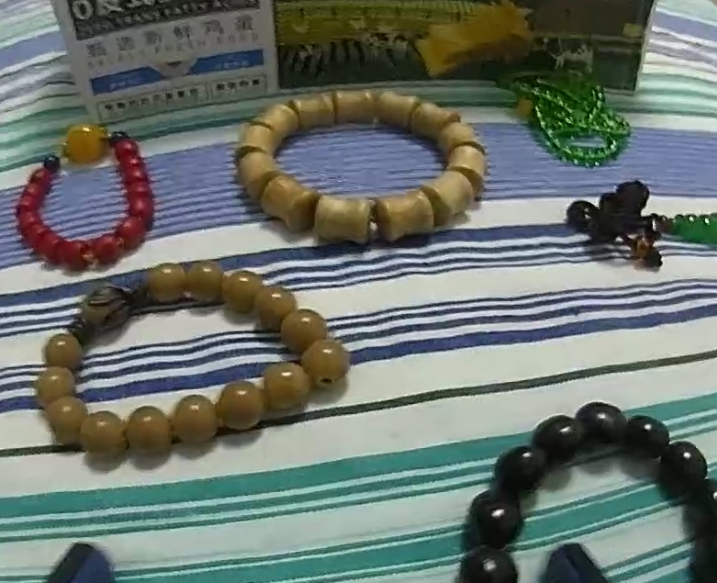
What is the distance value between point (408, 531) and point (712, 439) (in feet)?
0.294

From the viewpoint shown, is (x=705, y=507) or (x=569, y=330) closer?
(x=705, y=507)

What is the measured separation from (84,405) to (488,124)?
187mm

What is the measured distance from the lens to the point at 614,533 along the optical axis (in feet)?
0.369

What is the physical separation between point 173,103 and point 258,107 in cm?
3.9

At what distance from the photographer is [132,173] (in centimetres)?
19.2

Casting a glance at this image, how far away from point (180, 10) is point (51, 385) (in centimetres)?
15.9

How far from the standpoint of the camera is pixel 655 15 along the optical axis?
15.24 inches

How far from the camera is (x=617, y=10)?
0.758 feet

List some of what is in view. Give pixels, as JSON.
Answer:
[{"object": "black bracelet", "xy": [604, 558]}]

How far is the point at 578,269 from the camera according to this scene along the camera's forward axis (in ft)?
0.563

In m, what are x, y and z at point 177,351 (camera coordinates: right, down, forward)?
(-0.048, 0.015, 0.146)

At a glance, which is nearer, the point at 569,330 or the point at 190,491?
the point at 190,491

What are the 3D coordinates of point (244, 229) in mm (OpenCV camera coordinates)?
(-36, -20, 179)

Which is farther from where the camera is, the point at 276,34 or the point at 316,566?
the point at 276,34

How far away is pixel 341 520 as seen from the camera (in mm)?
115

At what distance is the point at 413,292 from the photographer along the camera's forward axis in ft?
0.529

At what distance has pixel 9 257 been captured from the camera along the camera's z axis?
0.172 m
